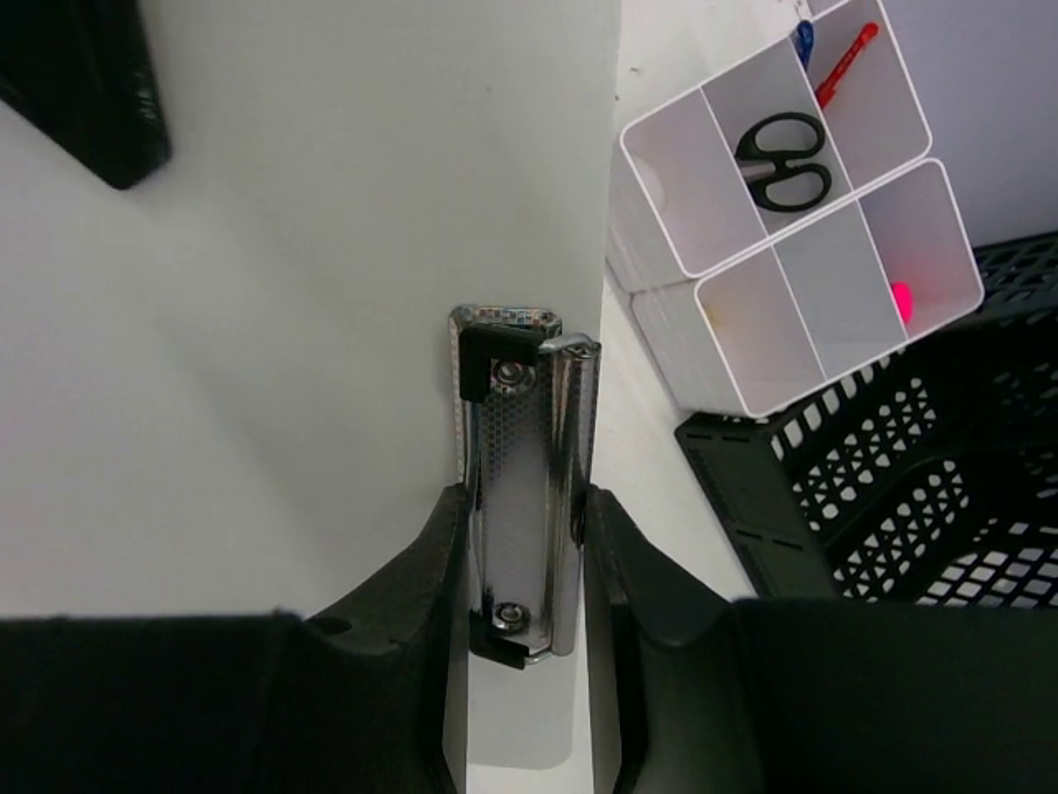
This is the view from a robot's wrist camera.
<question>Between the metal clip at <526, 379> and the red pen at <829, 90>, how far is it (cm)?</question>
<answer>around 35.3 centimeters</answer>
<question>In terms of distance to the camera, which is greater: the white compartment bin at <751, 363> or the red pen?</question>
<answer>the white compartment bin</answer>
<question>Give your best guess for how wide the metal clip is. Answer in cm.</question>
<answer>around 2.6 centimeters</answer>
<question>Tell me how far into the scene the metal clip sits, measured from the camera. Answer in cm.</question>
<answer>around 12.6 centimeters</answer>
